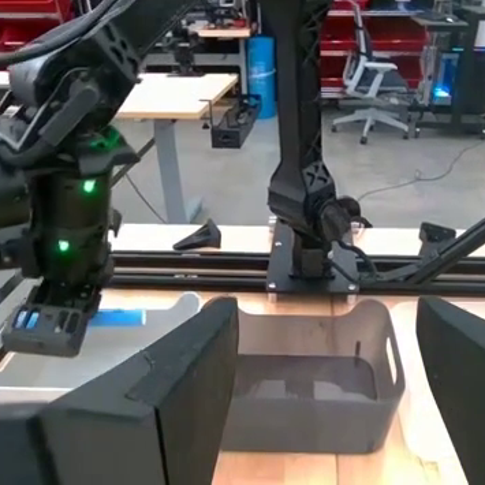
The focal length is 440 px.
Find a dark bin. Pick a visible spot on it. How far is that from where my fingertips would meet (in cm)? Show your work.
Where the fingertips would meet: at (332, 320), depth ~ 11.0 cm
Dark bin: at (309, 376), depth ~ 48.8 cm
Ahead = object depth - fingertip depth = 48.8 - 11.0 = 37.8 cm
Right of the fingertips ~ 0.9 cm
Down from the fingertips ~ 12.8 cm
Total distance = sqrt(ahead**2 + right**2 + down**2) = sqrt(37.8**2 + 0.9**2 + 12.8**2) = 39.9 cm
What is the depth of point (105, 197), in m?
0.343
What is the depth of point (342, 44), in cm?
366.2
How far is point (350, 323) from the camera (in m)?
0.498
